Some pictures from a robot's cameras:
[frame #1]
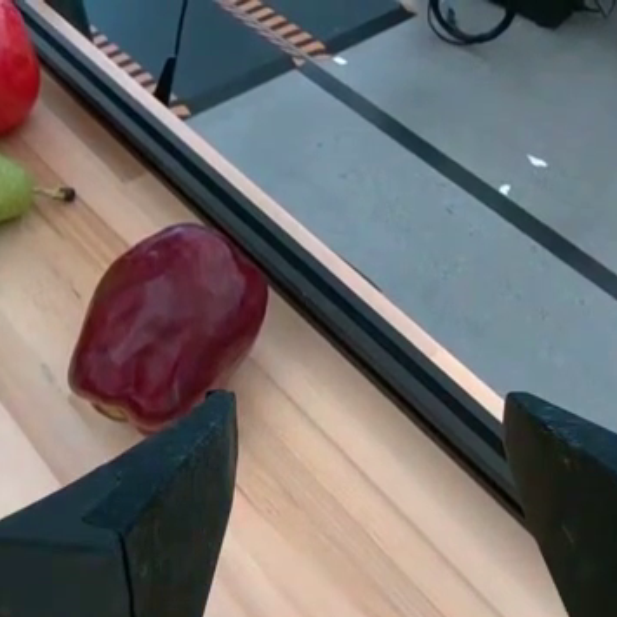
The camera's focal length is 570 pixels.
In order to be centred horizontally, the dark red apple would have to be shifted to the right.
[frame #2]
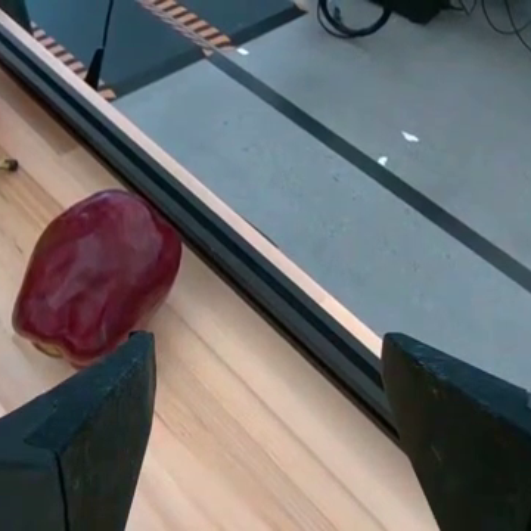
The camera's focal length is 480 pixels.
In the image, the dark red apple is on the left.
